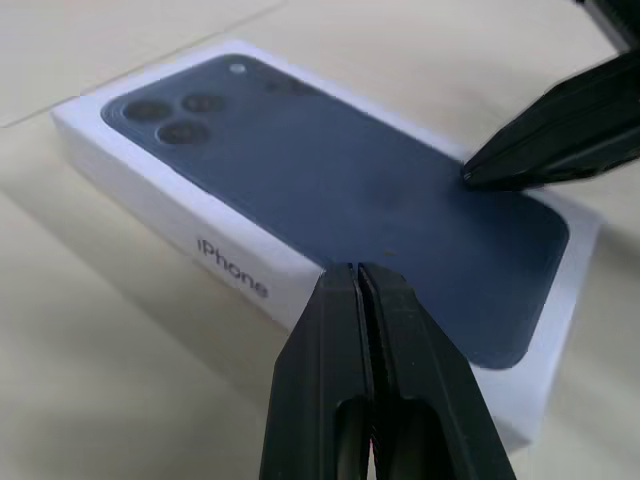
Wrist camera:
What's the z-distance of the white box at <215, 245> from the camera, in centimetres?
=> 11.8
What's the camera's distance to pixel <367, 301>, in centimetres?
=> 7.9
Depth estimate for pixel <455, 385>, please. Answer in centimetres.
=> 6.0
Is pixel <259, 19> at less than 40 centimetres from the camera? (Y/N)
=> Y.
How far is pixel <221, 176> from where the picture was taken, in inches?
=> 5.0
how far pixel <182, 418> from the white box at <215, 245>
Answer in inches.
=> 1.9
